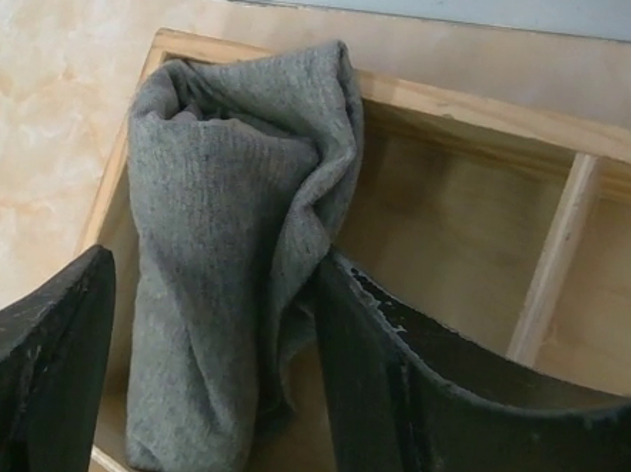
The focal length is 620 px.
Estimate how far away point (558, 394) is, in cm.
6.5
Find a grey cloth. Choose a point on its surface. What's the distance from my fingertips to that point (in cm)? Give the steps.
Where the fingertips would meet: at (215, 257), depth ≈ 14.9 cm
Grey cloth: at (246, 129), depth ≈ 13.9 cm
Forward = object depth − fingertip depth = 13.9 − 14.9 = -1.0 cm
Right of the fingertips ≈ 0.7 cm
Down from the fingertips ≈ -3.0 cm
Straight-line distance = √(forward² + right² + down²) = √((-1.0)² + 0.7² + (-3.0)²) = 3.2 cm
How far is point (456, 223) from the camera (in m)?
0.169
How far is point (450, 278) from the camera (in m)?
0.167
